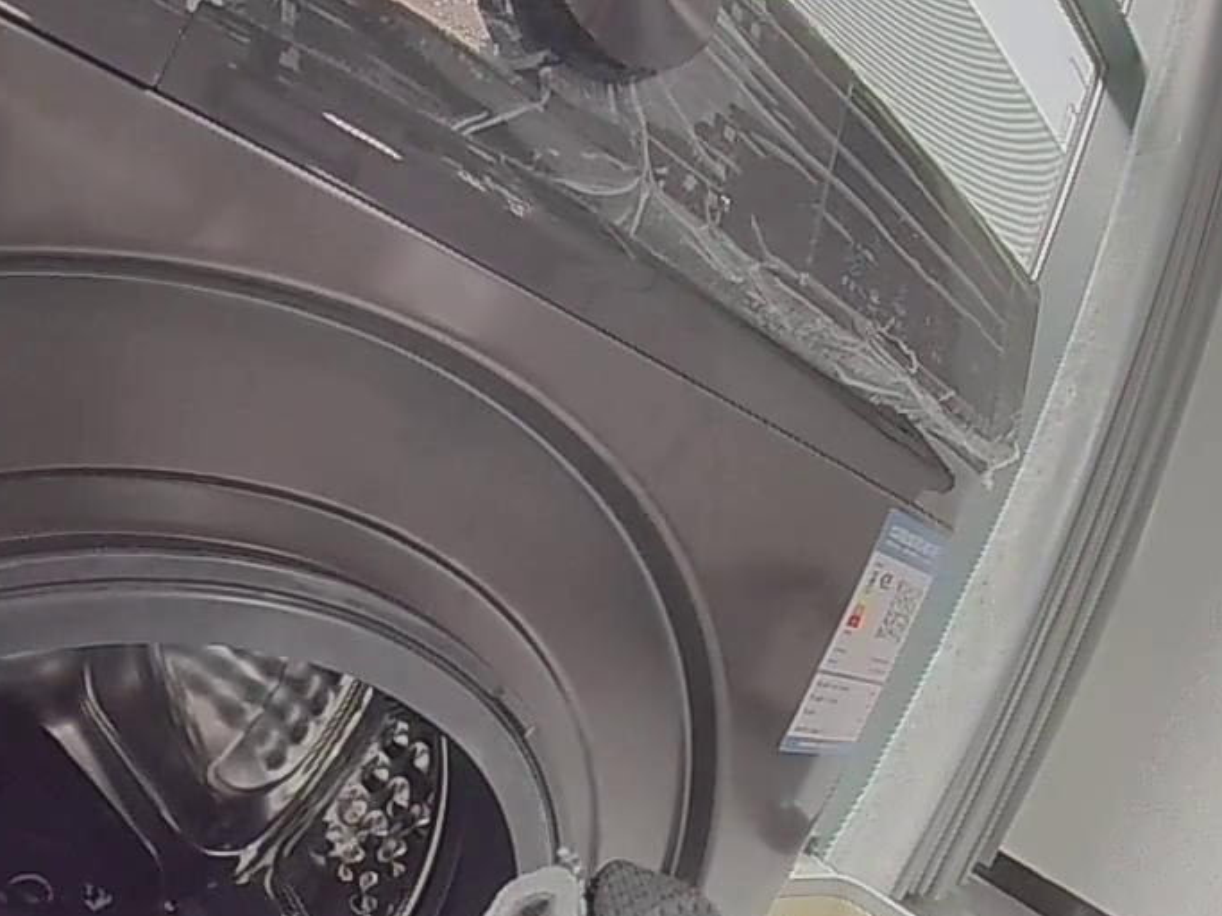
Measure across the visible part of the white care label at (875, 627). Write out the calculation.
Real size ≈ 11.0 cm
Endpoints: (817, 752), (924, 523)
Apparent size = √((924 - 817)² + (752 - 523)²) = 253 px
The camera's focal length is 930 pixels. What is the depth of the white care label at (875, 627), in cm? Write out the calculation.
Depth = focal length · real size / apparent size = 930 · 11.0 / 253 = 40.4 cm
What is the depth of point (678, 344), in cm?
26.8
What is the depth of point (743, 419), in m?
0.294
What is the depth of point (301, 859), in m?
0.580
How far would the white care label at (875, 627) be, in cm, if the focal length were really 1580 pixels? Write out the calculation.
Depth = focal length · real size / apparent size = 1580 · 11.0 / 253 = 68.7 cm
